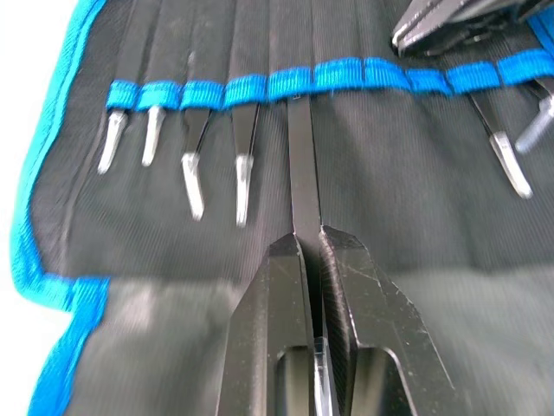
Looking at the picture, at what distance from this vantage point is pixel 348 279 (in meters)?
0.07

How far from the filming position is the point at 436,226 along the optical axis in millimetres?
109

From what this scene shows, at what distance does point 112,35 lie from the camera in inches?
6.04

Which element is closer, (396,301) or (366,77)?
(396,301)

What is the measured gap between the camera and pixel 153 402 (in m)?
0.09

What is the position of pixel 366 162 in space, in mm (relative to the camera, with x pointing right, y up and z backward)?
(30, 15, -114)

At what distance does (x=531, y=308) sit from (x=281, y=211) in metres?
0.08

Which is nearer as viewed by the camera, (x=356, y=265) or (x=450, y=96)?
(x=356, y=265)

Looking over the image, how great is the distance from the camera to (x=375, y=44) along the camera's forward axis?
0.14 meters

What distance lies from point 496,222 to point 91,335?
137mm

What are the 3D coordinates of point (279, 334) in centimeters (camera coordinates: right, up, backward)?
(0.0, -2.3, -6.0)

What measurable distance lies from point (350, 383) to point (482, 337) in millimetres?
61

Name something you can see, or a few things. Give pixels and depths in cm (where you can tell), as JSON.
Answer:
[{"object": "blue slot band", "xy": [294, 81]}, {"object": "slim black tweezers", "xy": [303, 174], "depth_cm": 10.9}]

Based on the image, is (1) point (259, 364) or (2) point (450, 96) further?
(2) point (450, 96)

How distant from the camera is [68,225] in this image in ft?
0.39

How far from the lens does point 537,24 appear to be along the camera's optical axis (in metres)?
0.13

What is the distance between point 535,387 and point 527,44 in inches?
4.81

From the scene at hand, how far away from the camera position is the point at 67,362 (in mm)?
100
